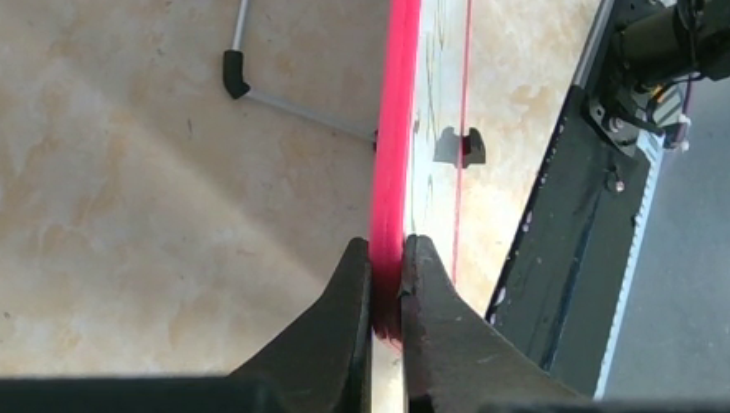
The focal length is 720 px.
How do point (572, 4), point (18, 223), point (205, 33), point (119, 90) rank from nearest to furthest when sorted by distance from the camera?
point (18, 223) < point (119, 90) < point (205, 33) < point (572, 4)

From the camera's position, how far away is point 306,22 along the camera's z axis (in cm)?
42.2

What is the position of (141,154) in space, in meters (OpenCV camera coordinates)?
(-0.108, -0.025, 0.347)

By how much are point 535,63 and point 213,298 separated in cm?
33.2

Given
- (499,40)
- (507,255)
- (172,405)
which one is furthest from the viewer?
(499,40)

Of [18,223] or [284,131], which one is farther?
[284,131]

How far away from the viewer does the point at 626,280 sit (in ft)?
1.91

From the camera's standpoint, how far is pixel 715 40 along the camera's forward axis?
53.5cm

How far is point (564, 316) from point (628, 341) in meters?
0.08

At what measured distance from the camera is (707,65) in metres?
0.55

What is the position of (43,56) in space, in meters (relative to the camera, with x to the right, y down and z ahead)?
(-0.146, -0.068, 0.325)

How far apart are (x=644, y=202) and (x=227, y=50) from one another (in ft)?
1.33

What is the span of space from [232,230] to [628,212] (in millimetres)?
372

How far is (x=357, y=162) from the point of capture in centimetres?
43.0

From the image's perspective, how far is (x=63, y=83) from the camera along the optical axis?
32.9 centimetres

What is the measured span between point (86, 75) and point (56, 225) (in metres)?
0.07

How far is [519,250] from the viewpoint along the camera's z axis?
50.9 centimetres

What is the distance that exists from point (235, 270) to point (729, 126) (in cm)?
61.4

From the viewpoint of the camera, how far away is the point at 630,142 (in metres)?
0.61

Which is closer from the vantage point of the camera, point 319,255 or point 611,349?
point 319,255

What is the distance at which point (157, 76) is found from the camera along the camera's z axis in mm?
358

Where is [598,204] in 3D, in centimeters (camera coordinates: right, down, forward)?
(19.0, -0.2, 57.4)

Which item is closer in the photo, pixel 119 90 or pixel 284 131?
pixel 119 90
